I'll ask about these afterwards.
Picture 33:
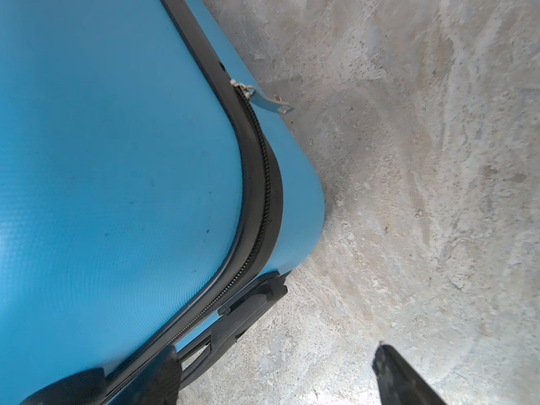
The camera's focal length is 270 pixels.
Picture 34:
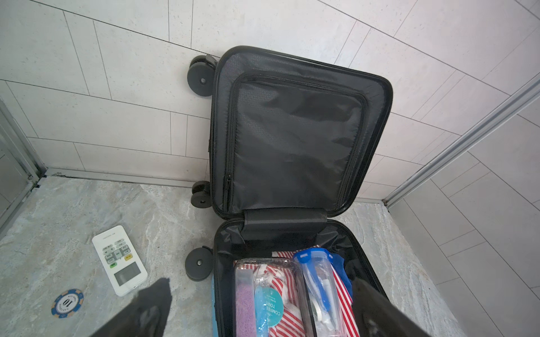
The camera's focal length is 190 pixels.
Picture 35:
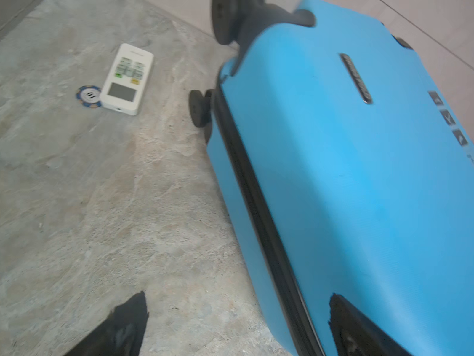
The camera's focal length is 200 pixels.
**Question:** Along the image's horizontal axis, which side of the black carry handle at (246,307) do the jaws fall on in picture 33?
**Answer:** right

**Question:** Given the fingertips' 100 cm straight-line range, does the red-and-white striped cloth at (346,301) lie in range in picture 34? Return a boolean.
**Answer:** true

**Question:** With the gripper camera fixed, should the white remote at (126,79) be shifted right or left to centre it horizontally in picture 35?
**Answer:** right

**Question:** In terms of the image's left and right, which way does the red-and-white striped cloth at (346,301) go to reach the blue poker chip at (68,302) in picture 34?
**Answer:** left

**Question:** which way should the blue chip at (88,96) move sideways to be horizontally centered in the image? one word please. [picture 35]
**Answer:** right

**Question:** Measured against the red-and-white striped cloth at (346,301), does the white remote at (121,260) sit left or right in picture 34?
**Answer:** left

